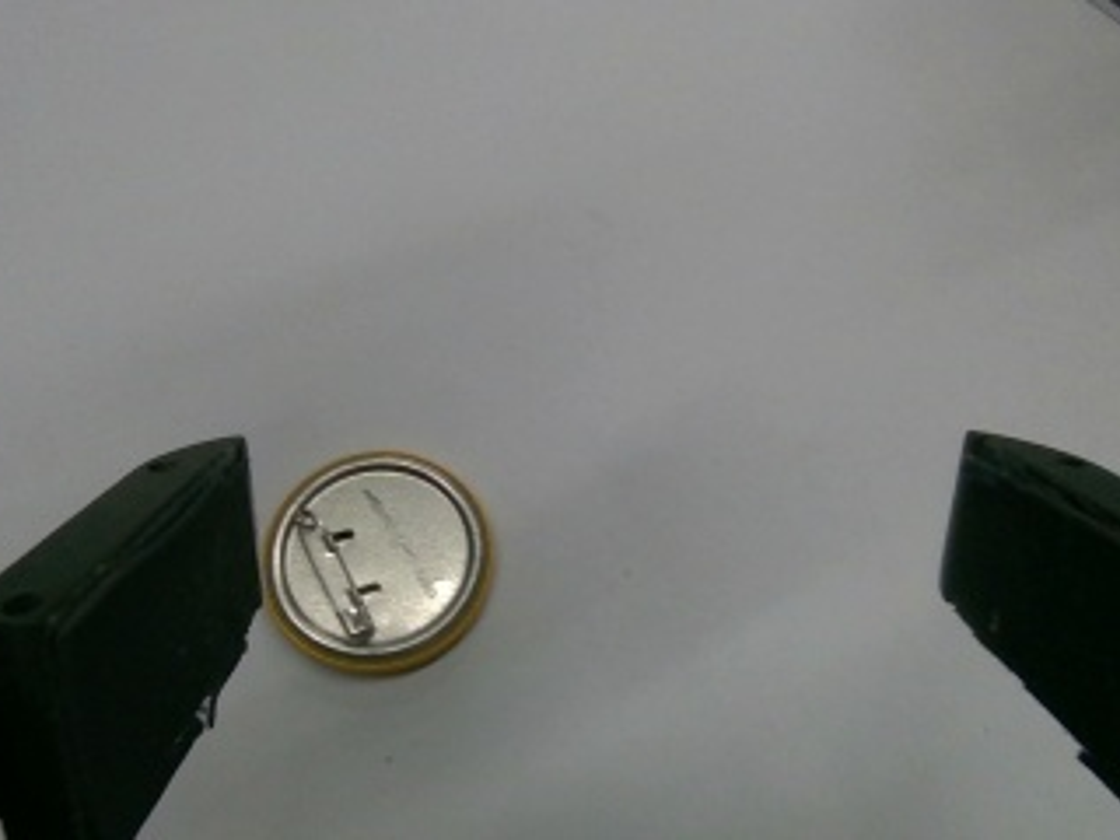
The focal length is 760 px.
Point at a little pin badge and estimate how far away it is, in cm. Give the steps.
Position in the image: (379, 561)
Edges: (376, 453), (376, 673)
Size in pixels = 673 - 453 = 220 px
True size ~ 4.4 cm
Distance = focal length * true size / size in pixels = 760 * 4.4 / 220 = 15.2 cm
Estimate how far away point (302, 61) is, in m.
0.222
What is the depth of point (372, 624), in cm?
14.1
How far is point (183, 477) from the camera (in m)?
0.078
